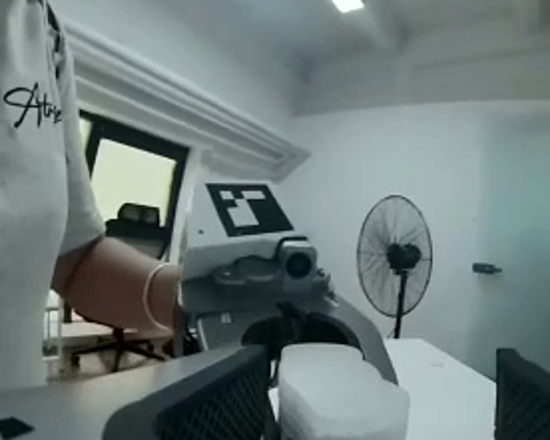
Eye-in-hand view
Work out how far point 431,112 is from the camera's viewpoint. -> 2.41 meters
Point 134,233 is how far from the camera? -> 2.46 meters
Depth to point 224,58, please. -> 2.89 meters
Measure the straight-line distance from point 224,64 to point 315,12. -> 1.06 meters
How far from the camera would you say point 224,64 is? -> 2.91 meters
Which object has the greater depth, point 315,12 or point 423,367? -> point 315,12
Tell me the distance from the camera to point 283,170. -> 3.62 meters
